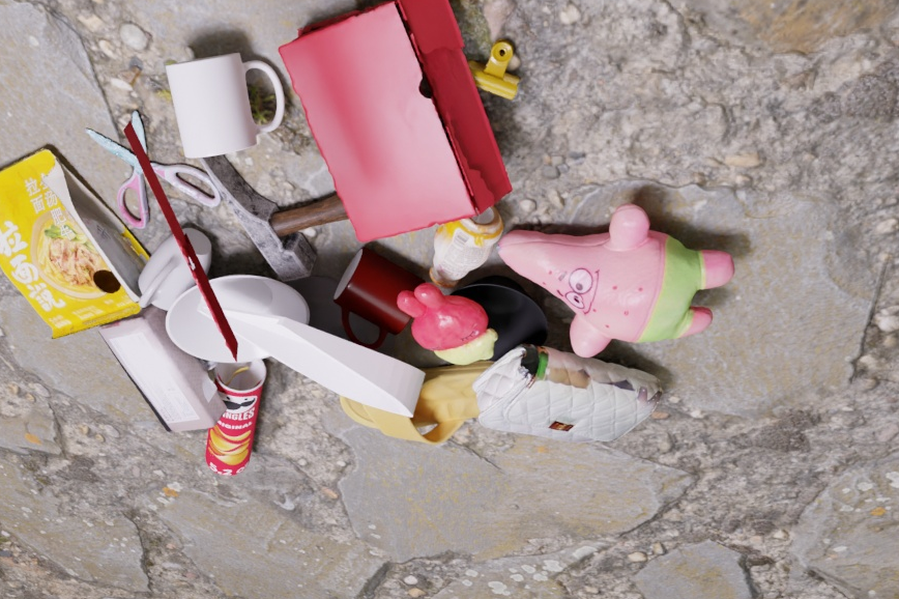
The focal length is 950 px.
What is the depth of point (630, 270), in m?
0.942
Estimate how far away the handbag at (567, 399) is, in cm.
110.7
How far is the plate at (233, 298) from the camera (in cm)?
117.2
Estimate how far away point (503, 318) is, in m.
1.060
